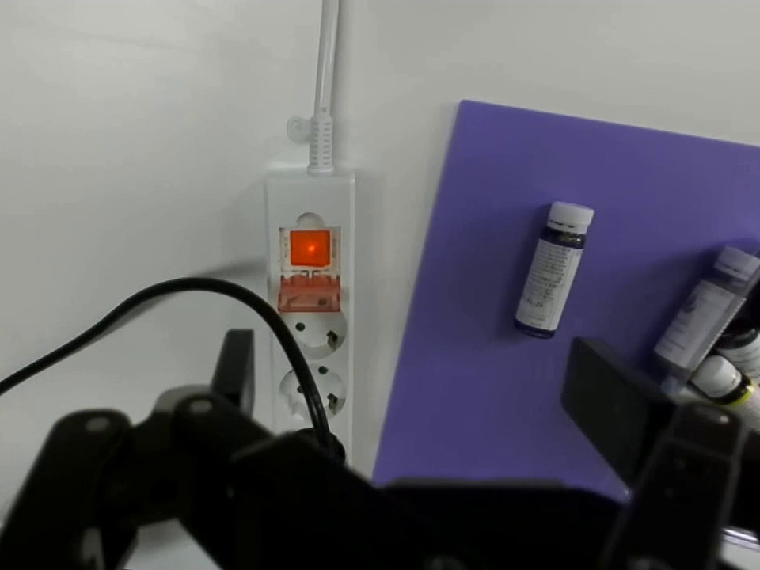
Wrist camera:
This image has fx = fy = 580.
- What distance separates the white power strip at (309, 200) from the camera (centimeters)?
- 30.6 centimeters.
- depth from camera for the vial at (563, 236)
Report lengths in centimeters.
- It's about 32.5 centimeters away.
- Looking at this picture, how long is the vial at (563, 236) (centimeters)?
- I'd guess 7.9 centimeters.
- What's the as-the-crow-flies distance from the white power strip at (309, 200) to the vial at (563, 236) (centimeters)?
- 14.4 centimeters
